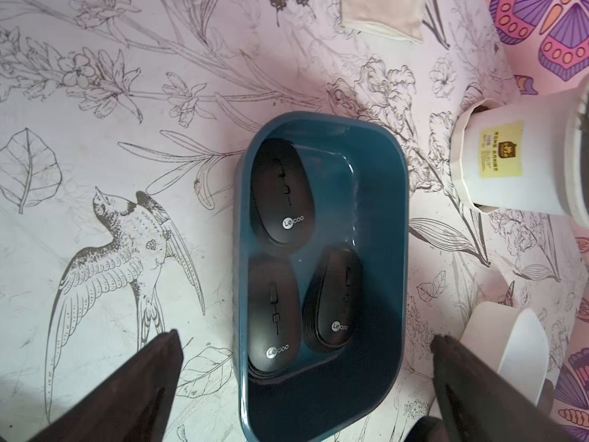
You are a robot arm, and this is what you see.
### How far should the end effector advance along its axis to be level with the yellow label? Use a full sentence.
Ignoring sideways offset, the yellow label is ahead of the fingertips along the gripper's pointing direction by 0.272 meters.

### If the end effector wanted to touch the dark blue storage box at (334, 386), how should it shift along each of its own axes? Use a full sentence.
To bring the fingertips to the dark blue storage box, the gripper must move 0.027 meters to the right, 0.193 meters down and 0.099 meters forward.

